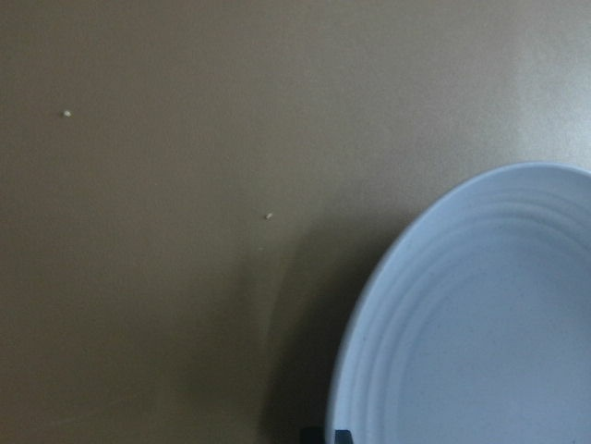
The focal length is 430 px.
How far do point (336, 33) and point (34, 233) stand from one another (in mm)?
147

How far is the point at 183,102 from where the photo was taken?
0.16 metres

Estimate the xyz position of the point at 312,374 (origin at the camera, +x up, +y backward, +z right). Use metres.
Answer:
(-0.059, -0.169, 0.007)

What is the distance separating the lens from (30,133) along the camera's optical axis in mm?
141

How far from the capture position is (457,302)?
19.5 cm

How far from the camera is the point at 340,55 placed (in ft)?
0.64

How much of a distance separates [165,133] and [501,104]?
177 mm

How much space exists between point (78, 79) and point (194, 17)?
5.1 centimetres

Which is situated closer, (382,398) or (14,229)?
(14,229)

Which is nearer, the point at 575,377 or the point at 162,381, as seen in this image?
the point at 162,381

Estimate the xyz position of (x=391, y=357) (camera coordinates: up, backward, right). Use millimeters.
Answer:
(-55, -178, 39)

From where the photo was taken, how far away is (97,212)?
0.15m

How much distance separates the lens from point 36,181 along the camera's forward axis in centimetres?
14.0

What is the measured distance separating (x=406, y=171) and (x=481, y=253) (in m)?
0.05

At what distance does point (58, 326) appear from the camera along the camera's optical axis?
0.451ft

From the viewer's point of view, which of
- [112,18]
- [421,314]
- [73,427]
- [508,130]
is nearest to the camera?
[73,427]

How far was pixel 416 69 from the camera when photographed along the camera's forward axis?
211 millimetres

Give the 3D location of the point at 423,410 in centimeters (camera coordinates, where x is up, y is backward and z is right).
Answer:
(-7.9, -18.4, 5.4)

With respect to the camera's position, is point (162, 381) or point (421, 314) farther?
point (421, 314)

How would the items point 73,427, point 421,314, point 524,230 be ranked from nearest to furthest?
1. point 73,427
2. point 421,314
3. point 524,230

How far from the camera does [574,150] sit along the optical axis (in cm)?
25.1

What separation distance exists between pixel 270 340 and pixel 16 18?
0.14 m

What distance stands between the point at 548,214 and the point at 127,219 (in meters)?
0.19
